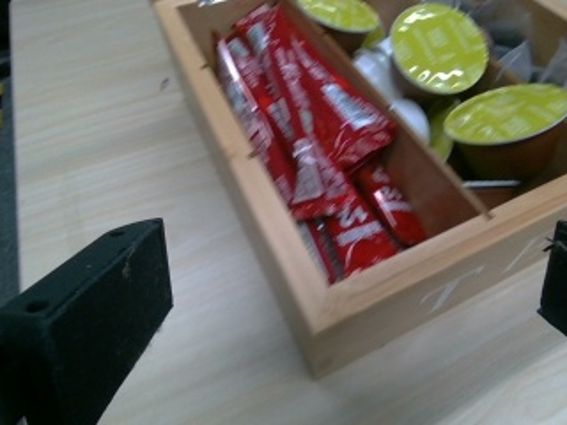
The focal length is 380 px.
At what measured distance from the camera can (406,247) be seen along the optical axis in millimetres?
174

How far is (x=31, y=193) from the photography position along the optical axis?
0.260m

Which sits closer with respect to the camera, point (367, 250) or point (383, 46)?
point (367, 250)

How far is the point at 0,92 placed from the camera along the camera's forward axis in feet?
3.911

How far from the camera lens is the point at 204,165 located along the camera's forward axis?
264 millimetres

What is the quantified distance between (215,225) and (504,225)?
0.158 m

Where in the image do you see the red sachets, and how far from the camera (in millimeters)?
(326, 151), 160 millimeters

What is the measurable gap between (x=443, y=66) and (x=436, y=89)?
0.046ft

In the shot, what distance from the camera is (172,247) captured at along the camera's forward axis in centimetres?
23.0

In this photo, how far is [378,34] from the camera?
0.830ft

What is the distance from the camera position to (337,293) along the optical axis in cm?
12.8

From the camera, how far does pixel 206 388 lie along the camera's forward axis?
0.185 metres

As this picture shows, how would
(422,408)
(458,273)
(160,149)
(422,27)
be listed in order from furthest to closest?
1. (160,149)
2. (422,27)
3. (422,408)
4. (458,273)

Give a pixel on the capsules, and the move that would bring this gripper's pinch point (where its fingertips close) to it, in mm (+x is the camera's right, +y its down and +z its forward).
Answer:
(507,114), offset (79, -51, 51)

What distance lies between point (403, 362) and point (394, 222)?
0.069m

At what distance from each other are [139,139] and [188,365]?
0.546ft

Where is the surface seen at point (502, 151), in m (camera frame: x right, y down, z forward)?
(0.095, -0.026, 0.157)

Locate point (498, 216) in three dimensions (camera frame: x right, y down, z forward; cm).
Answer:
(8.3, 0.2, 14.0)

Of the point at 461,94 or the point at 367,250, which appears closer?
the point at 367,250
